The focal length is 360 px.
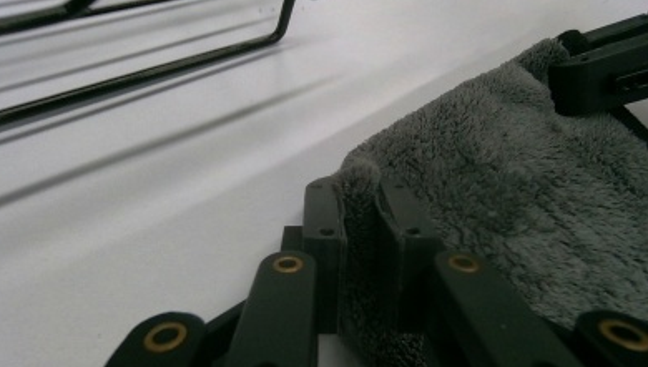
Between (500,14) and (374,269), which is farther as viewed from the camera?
(500,14)

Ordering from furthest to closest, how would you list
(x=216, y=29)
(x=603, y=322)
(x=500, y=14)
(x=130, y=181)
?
(x=500, y=14), (x=216, y=29), (x=130, y=181), (x=603, y=322)

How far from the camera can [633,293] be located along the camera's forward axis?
0.336 ft

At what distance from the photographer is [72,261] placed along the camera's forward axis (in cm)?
9.7

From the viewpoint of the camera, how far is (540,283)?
0.10 metres

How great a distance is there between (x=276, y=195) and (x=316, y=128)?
0.108ft

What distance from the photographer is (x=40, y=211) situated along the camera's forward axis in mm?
100

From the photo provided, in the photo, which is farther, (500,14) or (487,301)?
(500,14)

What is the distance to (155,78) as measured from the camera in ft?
0.43

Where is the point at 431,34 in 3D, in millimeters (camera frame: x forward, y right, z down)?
(187, 55, -77)

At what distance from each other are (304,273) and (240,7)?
5.34 inches

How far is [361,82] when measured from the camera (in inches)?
6.21

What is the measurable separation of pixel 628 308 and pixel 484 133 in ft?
0.21

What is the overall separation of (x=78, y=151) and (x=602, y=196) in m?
0.17

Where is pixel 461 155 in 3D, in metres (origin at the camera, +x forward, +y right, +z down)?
(0.112, 0.042, -0.009)

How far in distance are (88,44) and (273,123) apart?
0.07 m

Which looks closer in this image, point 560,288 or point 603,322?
point 603,322

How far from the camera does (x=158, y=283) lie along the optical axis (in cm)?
10.1

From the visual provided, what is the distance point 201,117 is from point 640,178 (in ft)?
0.51

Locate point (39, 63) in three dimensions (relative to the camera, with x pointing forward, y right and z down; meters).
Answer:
(0.120, -0.097, -0.041)

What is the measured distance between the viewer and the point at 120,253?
0.10m

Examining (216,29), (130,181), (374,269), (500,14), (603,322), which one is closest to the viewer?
(603,322)

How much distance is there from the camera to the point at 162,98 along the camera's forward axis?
0.13 meters
